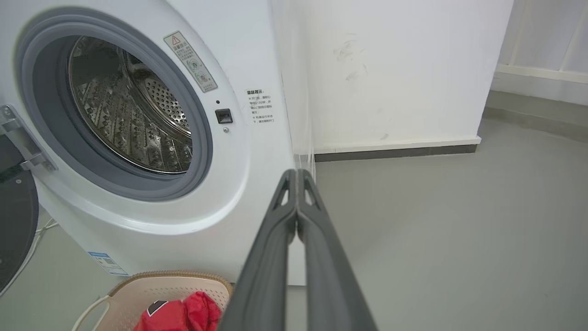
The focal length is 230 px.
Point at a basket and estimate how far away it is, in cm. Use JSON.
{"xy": [138, 287], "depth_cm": 51.4}
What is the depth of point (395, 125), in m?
0.918
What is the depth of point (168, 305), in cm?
48.5
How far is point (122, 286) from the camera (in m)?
0.493
